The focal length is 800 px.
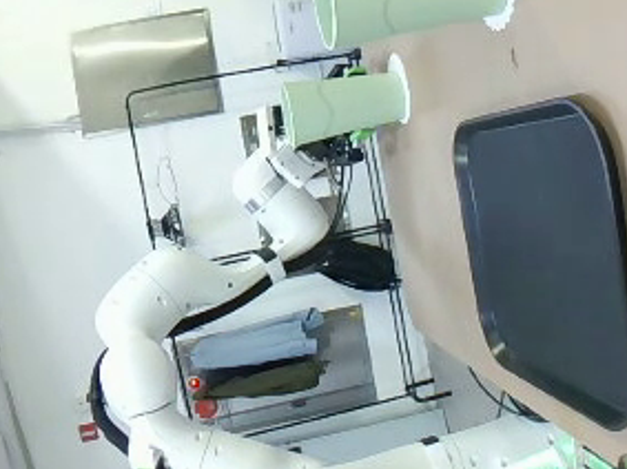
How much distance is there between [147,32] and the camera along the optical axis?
4377mm

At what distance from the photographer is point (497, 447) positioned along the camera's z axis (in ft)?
3.568

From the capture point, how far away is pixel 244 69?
4.436m

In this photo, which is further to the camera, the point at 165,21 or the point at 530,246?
the point at 165,21

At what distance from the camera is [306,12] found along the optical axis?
4.442m

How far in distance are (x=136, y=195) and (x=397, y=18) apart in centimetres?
390.3

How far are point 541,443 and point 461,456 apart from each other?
0.116 meters

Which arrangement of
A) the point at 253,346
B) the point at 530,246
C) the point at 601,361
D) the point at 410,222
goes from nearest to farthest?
the point at 601,361
the point at 530,246
the point at 410,222
the point at 253,346

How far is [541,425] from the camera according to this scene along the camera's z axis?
1.098 meters

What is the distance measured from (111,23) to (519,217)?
160.11 inches

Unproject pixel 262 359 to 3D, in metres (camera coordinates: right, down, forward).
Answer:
(-0.279, 0.672, 4.296)

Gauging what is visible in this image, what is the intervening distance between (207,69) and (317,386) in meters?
1.884

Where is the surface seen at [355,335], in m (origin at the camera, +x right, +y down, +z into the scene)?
(0.237, 0.574, 4.556)

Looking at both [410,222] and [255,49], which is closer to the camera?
[410,222]

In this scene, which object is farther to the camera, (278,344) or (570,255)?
(278,344)

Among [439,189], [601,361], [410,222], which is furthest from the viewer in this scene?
[410,222]

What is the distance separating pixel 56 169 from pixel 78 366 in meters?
1.114

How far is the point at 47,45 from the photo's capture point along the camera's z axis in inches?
171.61

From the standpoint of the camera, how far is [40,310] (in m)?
4.380

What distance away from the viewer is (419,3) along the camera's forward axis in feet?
2.126

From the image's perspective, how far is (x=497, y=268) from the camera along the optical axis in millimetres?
819

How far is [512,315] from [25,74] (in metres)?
4.134

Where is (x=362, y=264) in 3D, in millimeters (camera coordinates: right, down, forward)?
(263, 162, 4350)
